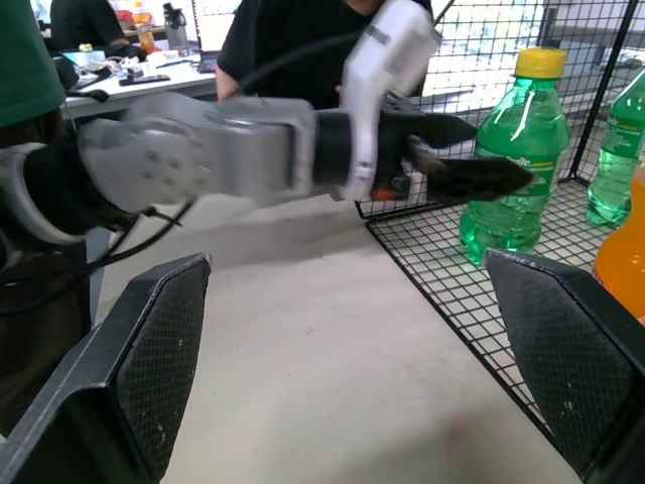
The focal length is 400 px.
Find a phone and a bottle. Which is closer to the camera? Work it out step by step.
Phone: pixel (133, 81), depth ~ 129.7 cm
Bottle: pixel (527, 131), depth ~ 26.6 cm
Comparison: 26.6 < 129.7
Closer to the camera: bottle
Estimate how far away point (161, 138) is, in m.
0.217
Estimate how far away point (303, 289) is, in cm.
30.7
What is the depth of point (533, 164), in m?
0.270
